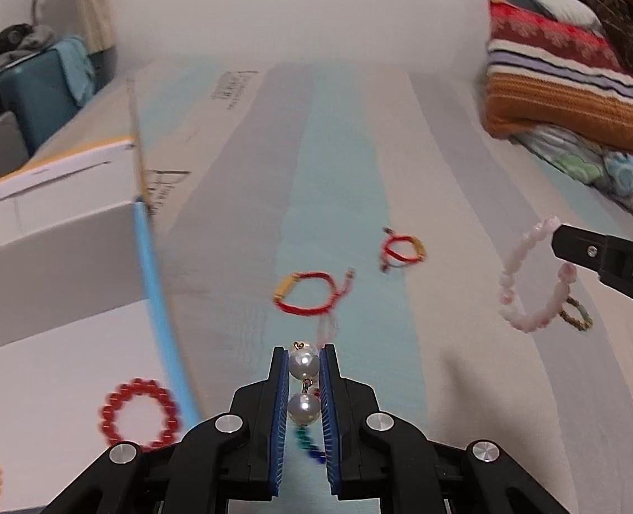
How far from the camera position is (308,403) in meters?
0.112

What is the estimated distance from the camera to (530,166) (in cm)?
69.8

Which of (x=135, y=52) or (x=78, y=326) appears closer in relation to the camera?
(x=78, y=326)

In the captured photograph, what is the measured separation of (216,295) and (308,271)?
0.104m

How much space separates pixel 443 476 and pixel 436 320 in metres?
0.295

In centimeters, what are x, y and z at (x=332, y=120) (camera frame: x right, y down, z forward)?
(3.7, -30.9, 73.6)

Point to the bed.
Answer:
[443,146]

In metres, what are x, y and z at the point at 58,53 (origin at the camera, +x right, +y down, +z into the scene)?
(-0.791, -0.661, 0.695)

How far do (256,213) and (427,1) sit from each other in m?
1.015

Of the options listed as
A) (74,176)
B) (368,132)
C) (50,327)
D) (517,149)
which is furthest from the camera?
(517,149)

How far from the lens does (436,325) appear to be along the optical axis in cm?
33.4

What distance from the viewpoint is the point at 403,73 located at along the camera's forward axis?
39.76 inches

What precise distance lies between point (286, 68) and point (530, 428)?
109.4 centimetres

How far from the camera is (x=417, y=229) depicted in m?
0.457

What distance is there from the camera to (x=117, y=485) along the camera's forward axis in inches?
1.86

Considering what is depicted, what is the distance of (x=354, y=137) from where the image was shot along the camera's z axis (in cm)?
68.0

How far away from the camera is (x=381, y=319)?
0.337 metres

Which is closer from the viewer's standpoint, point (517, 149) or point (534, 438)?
point (534, 438)

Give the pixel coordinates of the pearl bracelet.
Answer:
(303,364)
